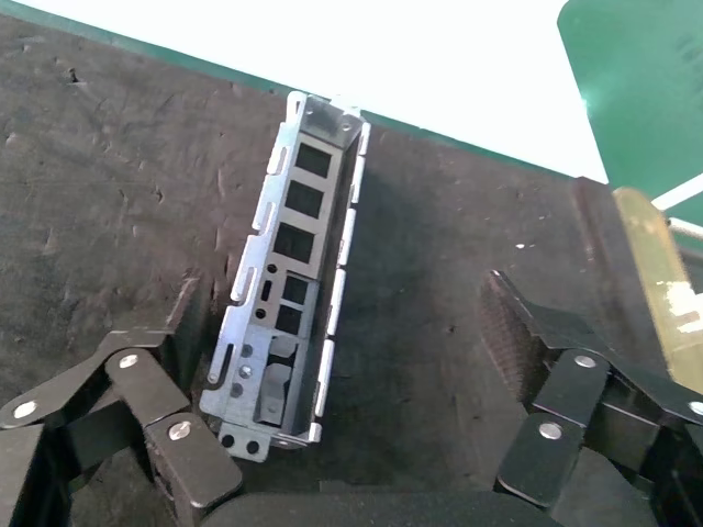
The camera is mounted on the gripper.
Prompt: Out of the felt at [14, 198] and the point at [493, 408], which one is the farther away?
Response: Farther: the point at [493, 408]

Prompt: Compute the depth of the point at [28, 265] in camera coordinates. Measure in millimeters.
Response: Around 140 mm.

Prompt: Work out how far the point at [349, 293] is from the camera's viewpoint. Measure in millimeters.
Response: 180 mm or so.

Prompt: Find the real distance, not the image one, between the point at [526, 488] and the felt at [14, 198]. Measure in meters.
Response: Somewhere around 0.161 m.

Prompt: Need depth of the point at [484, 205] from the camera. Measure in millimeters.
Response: That's 230 mm.

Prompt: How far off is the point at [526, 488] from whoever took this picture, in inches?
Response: Roughly 3.0 in from the viewpoint.

